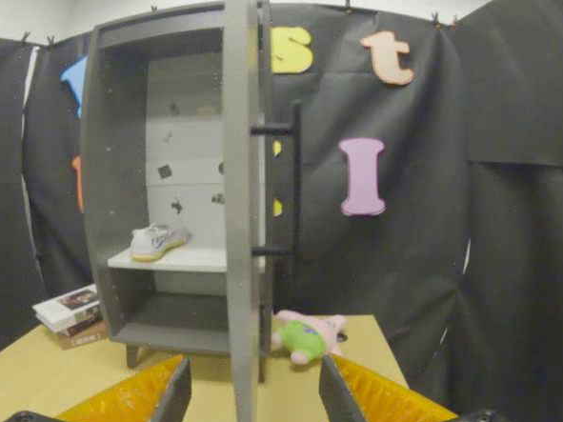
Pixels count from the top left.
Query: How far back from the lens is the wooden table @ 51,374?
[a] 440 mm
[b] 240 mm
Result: [a] 440 mm
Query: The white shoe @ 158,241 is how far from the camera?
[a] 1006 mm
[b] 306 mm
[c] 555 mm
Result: [c] 555 mm
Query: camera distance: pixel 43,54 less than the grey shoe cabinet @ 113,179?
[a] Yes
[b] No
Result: [b] No
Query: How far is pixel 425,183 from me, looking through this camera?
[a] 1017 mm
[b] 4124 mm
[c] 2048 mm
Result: [a] 1017 mm
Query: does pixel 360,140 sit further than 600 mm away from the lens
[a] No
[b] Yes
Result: [b] Yes
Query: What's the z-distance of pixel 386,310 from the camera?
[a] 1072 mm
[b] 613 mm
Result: [a] 1072 mm
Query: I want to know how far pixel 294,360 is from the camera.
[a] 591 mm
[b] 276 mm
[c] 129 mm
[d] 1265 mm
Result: [a] 591 mm
